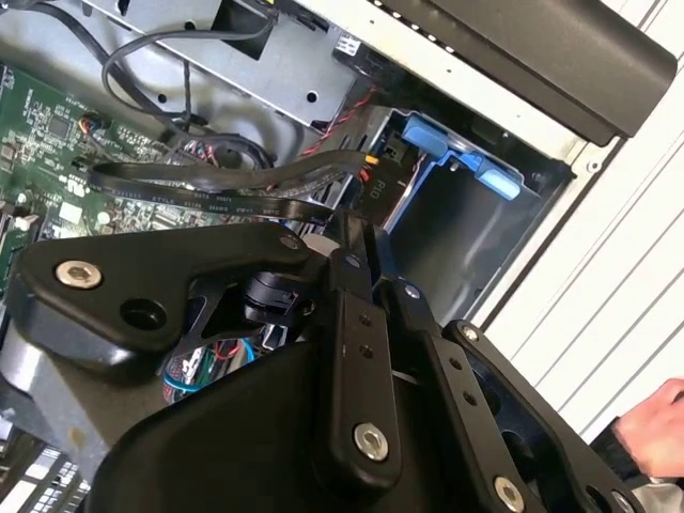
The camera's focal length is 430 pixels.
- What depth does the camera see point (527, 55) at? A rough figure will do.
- About 132 millimeters from the camera.
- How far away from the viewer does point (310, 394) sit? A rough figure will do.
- The camera is 79 millimeters from point (310, 394).
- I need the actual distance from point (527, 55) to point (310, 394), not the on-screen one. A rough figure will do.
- My estimate is 122 millimeters.
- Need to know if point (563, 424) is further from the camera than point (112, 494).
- Yes
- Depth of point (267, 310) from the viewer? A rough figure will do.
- It's about 111 millimeters away.
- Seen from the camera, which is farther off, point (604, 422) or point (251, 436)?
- Farther: point (604, 422)
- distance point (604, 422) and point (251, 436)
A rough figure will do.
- Looks like 452 millimeters.
